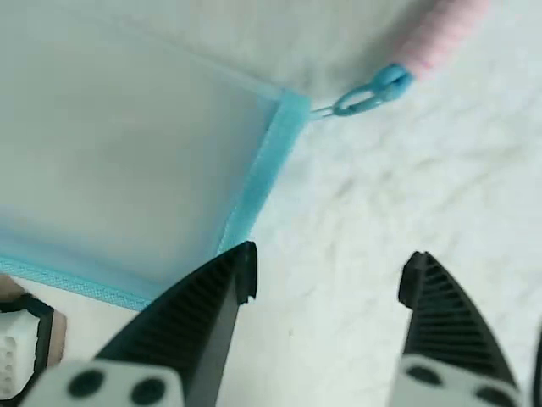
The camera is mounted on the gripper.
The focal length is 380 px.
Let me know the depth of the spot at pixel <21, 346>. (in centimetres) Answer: 19.3 centimetres
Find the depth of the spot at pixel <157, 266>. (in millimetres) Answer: 197 millimetres
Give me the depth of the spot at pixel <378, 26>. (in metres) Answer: 0.141 metres
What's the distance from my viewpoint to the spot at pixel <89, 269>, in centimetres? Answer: 19.8 centimetres
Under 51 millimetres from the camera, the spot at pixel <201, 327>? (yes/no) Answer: no
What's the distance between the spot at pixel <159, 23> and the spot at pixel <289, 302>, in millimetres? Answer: 142 millimetres
